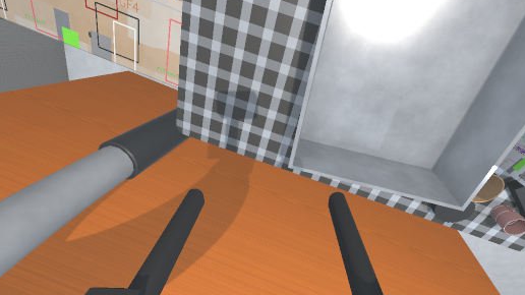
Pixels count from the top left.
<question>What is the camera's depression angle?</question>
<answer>62 deg</answer>
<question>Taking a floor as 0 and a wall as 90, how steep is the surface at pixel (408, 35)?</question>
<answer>0 deg</answer>
